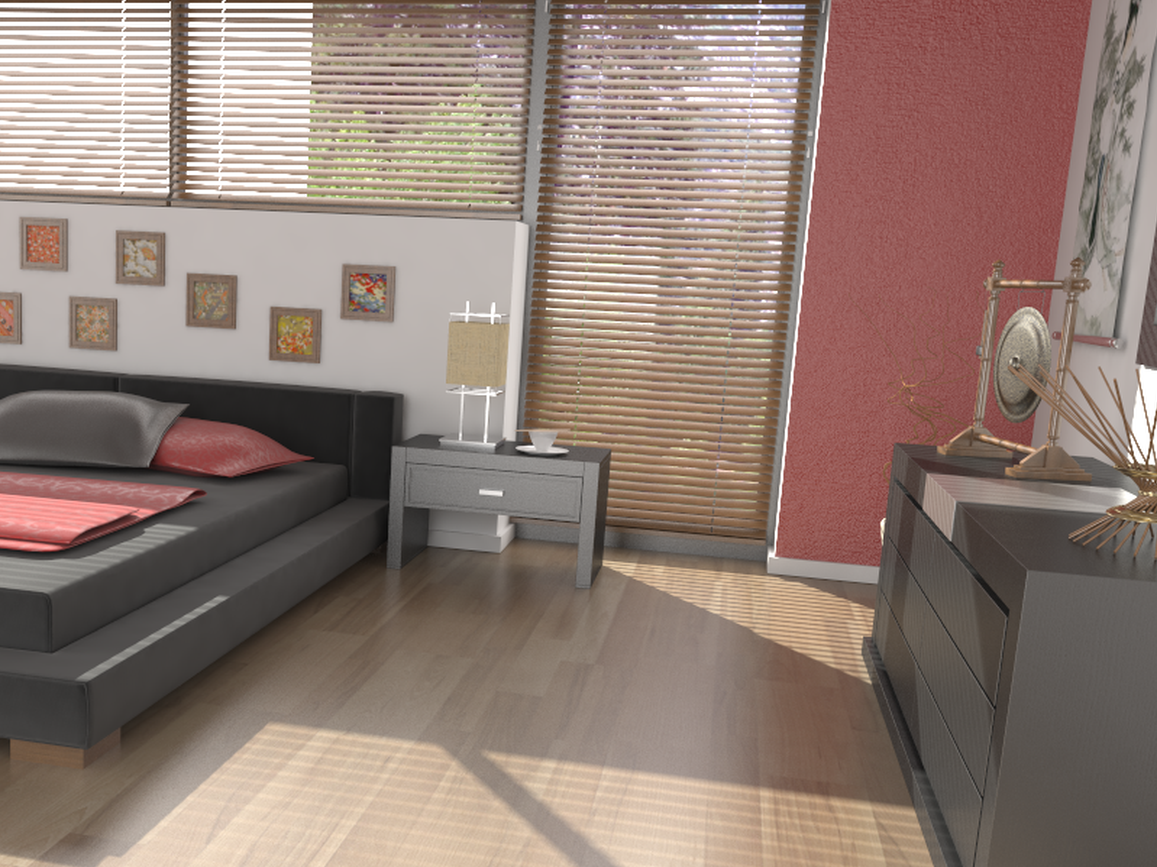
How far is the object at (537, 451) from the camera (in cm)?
435.4
